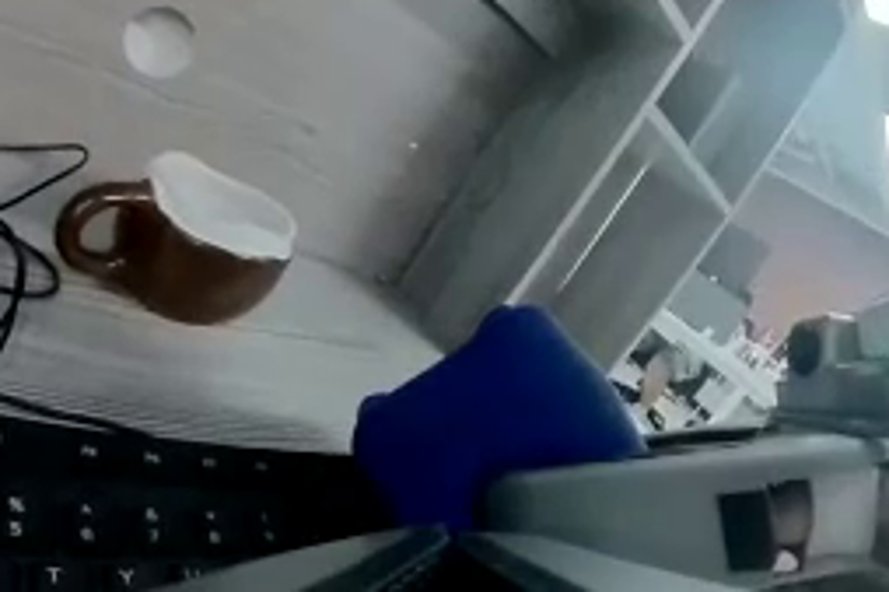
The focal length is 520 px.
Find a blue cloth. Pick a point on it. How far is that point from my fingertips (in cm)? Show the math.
Where the fingertips would meet: at (479, 519), depth: about 11.0 cm
Blue cloth: at (519, 397), depth: about 16.2 cm
Forward = object depth - fingertip depth = 16.2 - 11.0 = 5.2 cm
Right of the fingertips: about 1.6 cm
Down from the fingertips: about -1.6 cm
Distance = sqrt(forward^2 + right^2 + down^2) = sqrt(5.2^2 + 1.6^2 + (-1.6)^2) = 5.7 cm
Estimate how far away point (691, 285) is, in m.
2.66
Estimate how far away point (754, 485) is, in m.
0.11
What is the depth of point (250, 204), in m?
0.32
